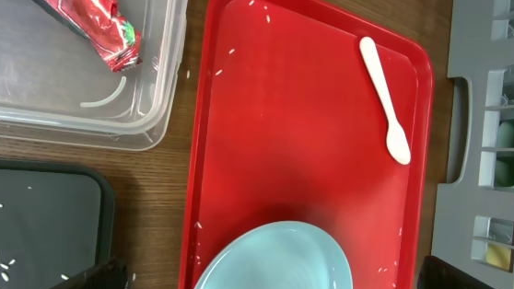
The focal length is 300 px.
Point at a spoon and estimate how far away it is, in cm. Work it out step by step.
Position in the image: (397, 144)
Opposite edges: (362, 39), (403, 164)
Size in pixels = sqrt((403 - 362)**2 + (164 - 39)**2) = 132 px
True size ~ 16.1 cm
Depth = focal length * true size / size in pixels = 300 * 16.1 / 132 = 36.6 cm
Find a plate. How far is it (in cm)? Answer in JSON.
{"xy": [274, 284], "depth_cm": 30.1}
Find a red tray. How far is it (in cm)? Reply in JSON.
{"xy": [292, 161], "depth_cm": 30.8}
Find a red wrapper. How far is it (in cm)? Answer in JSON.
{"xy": [92, 17], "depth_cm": 20.3}
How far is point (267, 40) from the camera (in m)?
0.29
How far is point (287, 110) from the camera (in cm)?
30.2
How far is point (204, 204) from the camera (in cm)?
26.7
